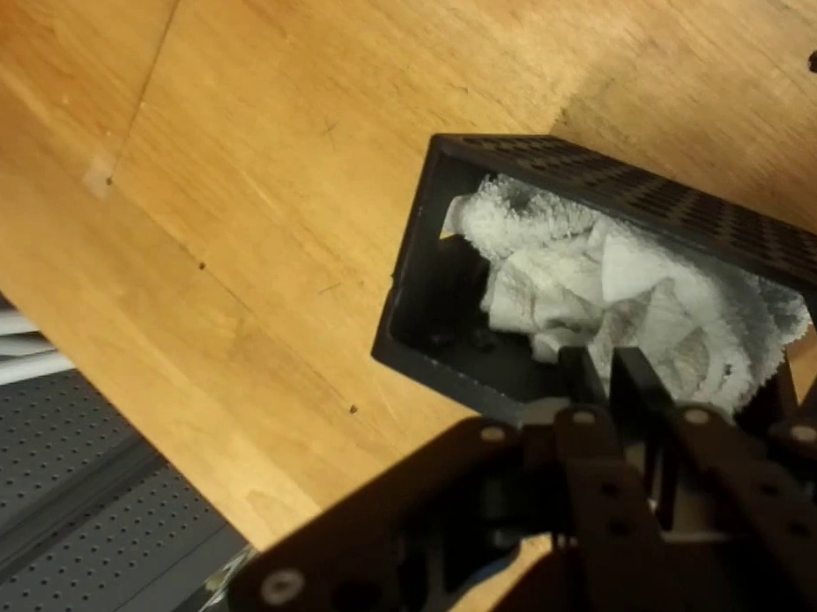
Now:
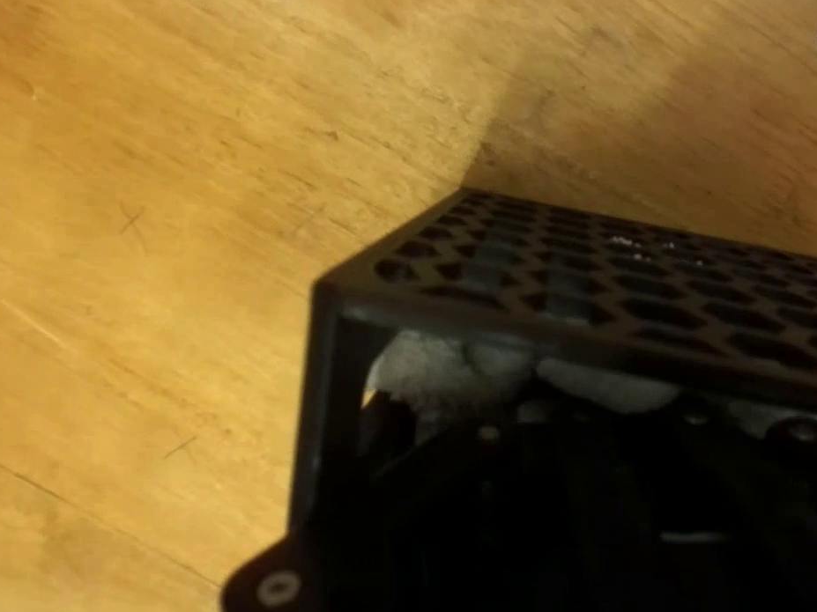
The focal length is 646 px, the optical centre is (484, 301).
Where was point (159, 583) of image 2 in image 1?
[298, 381]
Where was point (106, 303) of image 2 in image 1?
[302, 182]
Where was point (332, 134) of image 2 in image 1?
[465, 89]
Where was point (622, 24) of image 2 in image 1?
[669, 38]
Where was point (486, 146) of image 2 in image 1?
[564, 111]
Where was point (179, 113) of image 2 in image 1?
[371, 62]
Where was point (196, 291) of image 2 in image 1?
[360, 182]
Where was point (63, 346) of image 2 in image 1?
[271, 206]
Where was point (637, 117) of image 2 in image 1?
[670, 104]
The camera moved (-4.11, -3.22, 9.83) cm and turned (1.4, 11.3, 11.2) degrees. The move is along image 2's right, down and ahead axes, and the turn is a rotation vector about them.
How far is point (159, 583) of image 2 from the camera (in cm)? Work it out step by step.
Same point in image 1: (298, 381)
Lens distortion: small
With the camera's turn undone = (298, 381) rotated by (-1.4, -11.3, -11.2) degrees = (173, 455)
Disparity in y = 455 - 583 = -128 px
Pixels from centre = 455 - 301 = 154 px
Depth = (focal length * move down - pixels from centre * move ahead) / disparity = (646 * (-3.22) - 154 * 9.83) / (-128) = (-2080.12 - 1513.82) / (-128) = -3593.94 / (-128) = 28.1 cm
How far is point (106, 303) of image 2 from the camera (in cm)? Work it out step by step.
Same point in image 1: (302, 182)
Lens distortion: small
With the camera's turn undone = (302, 182) rotated by (-1.4, -11.3, -11.2) degrees = (136, 243)
Disparity in y = 243 - 303 = -60 px
Pixels from centre = 243 - 301 = -58 px
Depth = (focal length * move down - pixels from centre * move ahead) / disparity = (646 * (-3.22) - (-58) * 9.83) / (-60) = (-2080.12 - (-570.14)) / (-60) = -1509.98 / (-60) = 25.2 cm
